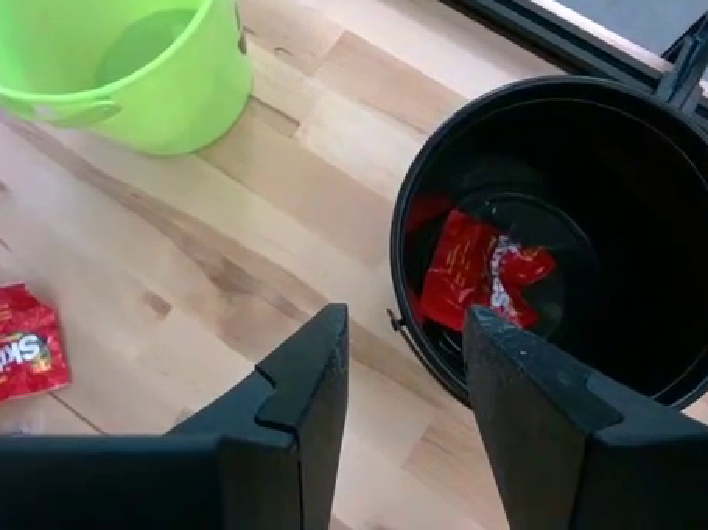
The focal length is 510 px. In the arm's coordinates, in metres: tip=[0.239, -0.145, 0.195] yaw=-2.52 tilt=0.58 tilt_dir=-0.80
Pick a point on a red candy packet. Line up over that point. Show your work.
Red candy packet: at (8, 320)
Where the gripper would land: (419, 343)
Offset right in the image ≈ -0.256 m
Offset up in the image ≈ 0.014 m
Image right, in the arm's axes = (cos(yaw), sin(yaw)) = (cos(-2.52), sin(-2.52)) = (-0.813, -0.582)
Image up, in the arm's axes = (-sin(yaw), cos(yaw)) = (0.582, -0.813)
Move = offset right * image right + offset up * image up = -0.256 * (-0.813, -0.582) + 0.014 * (0.582, -0.813) = (0.216, 0.138) m
Target = tip + move = (0.239, -0.145) + (0.216, 0.138) = (0.455, -0.007) m
Distance to move = sqrt(0.216^2 + 0.138^2) = 0.256 m
Lined up before moving (within 0.02 m)? 0.256 >= 0.02, so no
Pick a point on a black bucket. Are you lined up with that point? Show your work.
Black bucket: at (576, 159)
Where the gripper would land: (419, 343)
Offset right in the image ≈ 0.085 m
Offset up in the image ≈ 0.098 m
Image right, in the arm's axes = (cos(yaw), sin(yaw)) = (cos(-2.52), sin(-2.52)) = (-0.813, -0.582)
Image up, in the arm's axes = (-sin(yaw), cos(yaw)) = (0.582, -0.813)
Move = offset right * image right + offset up * image up = 0.085 * (-0.813, -0.582) + 0.098 * (0.582, -0.813) = (-0.012, -0.129) m
Target = tip + move = (0.239, -0.145) + (-0.012, -0.129) = (0.227, -0.274) m
Distance to move = sqrt((-0.012)^2 + (-0.129)^2) = 0.130 m
Lined up (within 0.02 m)? 0.130 >= 0.02, so no
